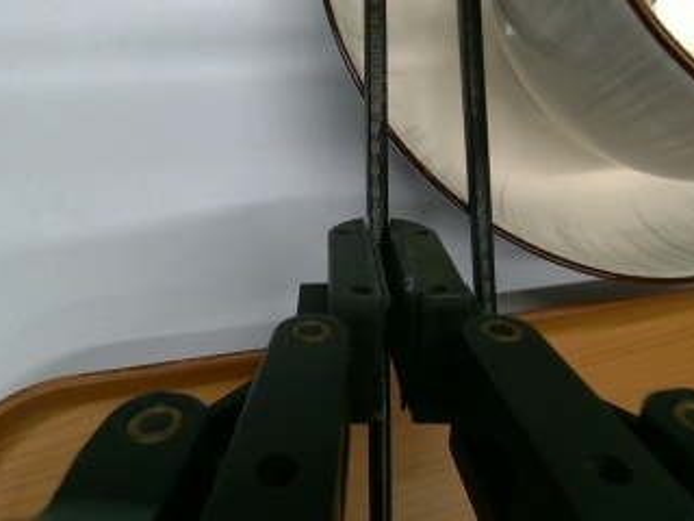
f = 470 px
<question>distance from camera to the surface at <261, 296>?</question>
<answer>0.132 metres</answer>
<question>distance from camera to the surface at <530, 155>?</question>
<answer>0.149 metres</answer>
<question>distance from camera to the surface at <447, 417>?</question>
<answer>0.083 metres</answer>
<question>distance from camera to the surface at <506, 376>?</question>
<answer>0.062 metres</answer>
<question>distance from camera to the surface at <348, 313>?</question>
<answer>0.077 metres</answer>
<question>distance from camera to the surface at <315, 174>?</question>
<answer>0.140 metres</answer>
